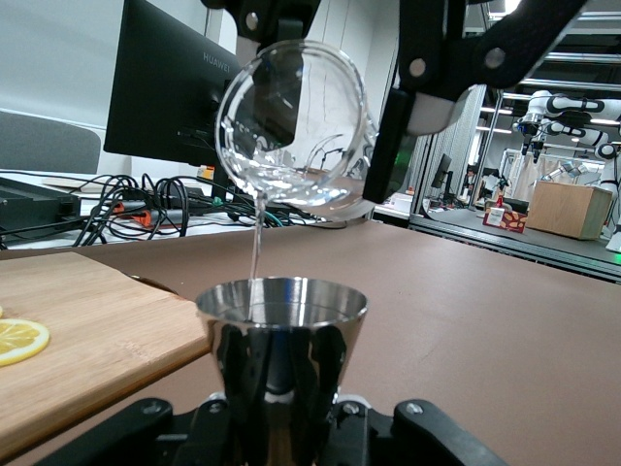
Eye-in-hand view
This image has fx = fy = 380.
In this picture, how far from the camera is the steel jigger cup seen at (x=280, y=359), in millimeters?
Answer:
Roughly 87 millimeters.
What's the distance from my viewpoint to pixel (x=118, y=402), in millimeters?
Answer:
Roughly 236 millimeters.
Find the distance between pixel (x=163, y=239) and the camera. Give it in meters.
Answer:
Roughly 0.614 meters.
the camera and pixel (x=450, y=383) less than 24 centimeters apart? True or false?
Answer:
False.
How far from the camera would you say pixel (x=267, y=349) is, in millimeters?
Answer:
Roughly 86 millimeters.
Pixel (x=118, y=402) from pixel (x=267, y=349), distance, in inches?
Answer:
Roughly 8.0 inches.
